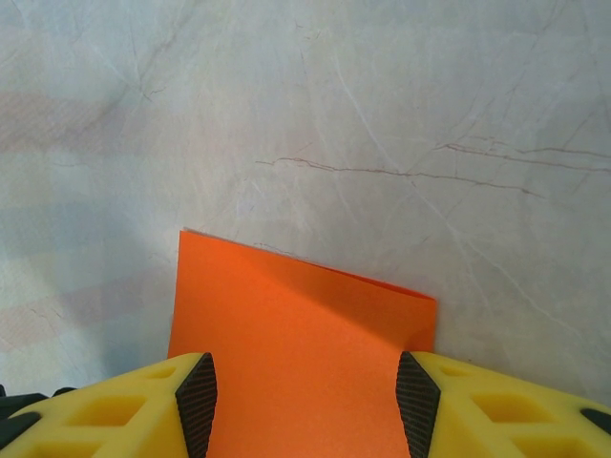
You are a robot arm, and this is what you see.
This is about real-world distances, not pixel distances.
I'd like to know the distance between point (378,234) and point (65,345). Tell me briefly. About 23.4 cm, straight-line.
i need the depth for point (472,210)
Tell me briefly. Roughly 7.8 cm from the viewpoint.
What's the depth to point (378,234)? Tell me briefly. It's about 9.2 cm away.
What depth does the camera see point (41,416) at? Tell me briefly. 6.2 cm.
depth from camera for point (65,345)
Tell me briefly. I'd say 23.7 cm.
